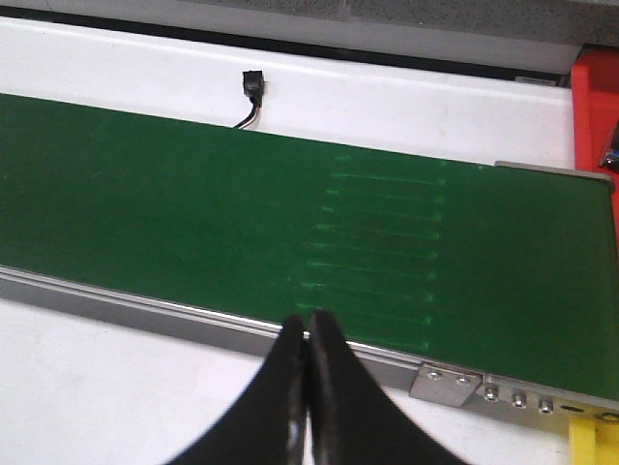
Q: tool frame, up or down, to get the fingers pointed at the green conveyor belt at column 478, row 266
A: Move down.
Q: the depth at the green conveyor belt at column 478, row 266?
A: 0.296 meters from the camera.
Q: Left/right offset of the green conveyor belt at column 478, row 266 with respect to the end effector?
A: Probably 0.102 meters right.
